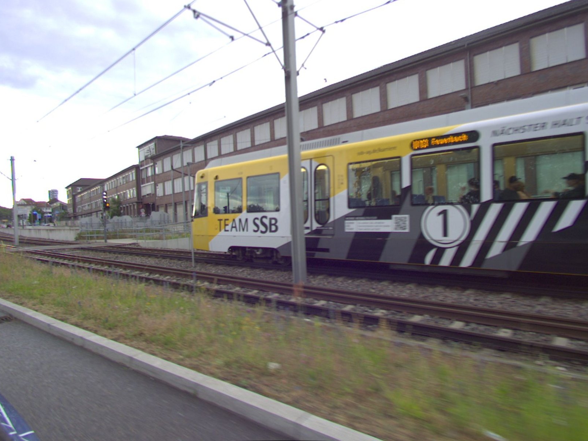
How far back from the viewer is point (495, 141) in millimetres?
7369

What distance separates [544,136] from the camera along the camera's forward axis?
22.5 feet

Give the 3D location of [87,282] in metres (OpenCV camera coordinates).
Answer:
(-5.15, 1.50, 9.05)

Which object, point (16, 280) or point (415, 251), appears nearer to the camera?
point (415, 251)

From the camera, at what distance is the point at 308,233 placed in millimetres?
10312

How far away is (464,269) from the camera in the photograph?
7860 mm

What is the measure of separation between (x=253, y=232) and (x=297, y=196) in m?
2.56

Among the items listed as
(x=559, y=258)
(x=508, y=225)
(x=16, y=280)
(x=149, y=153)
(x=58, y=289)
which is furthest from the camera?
(x=149, y=153)

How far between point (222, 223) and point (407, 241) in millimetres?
6672

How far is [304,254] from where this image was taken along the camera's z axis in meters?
9.81

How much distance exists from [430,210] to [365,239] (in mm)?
1764

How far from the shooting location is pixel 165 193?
70960 millimetres

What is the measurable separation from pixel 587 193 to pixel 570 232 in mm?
723

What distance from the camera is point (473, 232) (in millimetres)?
7643

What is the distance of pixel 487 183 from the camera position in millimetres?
7488

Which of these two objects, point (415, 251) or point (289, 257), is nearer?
point (415, 251)

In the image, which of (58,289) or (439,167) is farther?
(439,167)

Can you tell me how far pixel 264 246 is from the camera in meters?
11.4

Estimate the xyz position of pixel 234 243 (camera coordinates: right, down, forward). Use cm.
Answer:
(-202, 77, 1237)

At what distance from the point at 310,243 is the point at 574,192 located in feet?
19.5

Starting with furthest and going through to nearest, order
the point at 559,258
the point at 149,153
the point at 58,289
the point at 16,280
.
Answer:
the point at 149,153 > the point at 16,280 > the point at 58,289 > the point at 559,258

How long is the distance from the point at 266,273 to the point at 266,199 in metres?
2.54

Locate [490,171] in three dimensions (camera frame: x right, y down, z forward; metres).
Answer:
(3.94, -0.96, 7.42)
